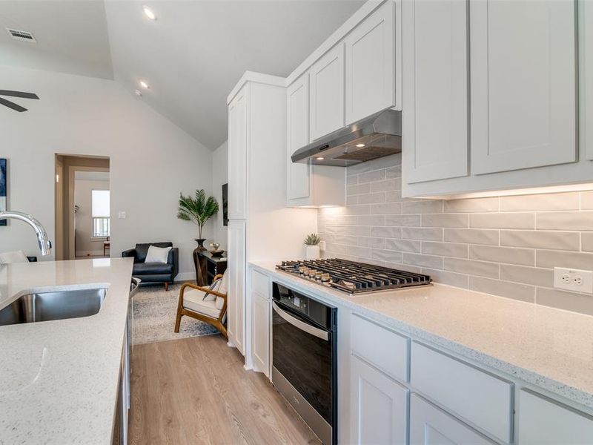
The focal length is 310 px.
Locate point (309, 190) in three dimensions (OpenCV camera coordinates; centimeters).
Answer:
(10, -25, 240)

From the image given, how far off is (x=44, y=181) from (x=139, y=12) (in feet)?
12.1

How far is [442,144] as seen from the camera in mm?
1354

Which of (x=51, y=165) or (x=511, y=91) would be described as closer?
(x=511, y=91)

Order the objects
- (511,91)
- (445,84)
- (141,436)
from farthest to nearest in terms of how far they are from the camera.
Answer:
(141,436), (445,84), (511,91)

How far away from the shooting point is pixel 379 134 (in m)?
1.55

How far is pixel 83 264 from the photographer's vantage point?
7.83 feet

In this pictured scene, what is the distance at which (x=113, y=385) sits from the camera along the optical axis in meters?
0.67

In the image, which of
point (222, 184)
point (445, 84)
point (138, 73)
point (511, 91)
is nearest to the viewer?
point (511, 91)

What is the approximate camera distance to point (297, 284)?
1839 millimetres

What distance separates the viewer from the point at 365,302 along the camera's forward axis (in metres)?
1.38

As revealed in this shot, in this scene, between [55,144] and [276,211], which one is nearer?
[276,211]

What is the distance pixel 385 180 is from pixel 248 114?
1.32m

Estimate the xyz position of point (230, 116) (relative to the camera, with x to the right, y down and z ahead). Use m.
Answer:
(-0.67, -1.07, 3.13)

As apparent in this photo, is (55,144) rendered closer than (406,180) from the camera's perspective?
No

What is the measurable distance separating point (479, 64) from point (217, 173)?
18.7 feet

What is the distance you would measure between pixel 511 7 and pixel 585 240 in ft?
2.89

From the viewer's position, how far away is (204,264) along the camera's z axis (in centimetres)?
545

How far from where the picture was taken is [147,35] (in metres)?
3.77

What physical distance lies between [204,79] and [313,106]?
2407 millimetres

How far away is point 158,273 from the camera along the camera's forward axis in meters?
5.46

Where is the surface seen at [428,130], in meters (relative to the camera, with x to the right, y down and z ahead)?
(0.59, -0.41, 1.41)

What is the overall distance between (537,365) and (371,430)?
0.79 metres
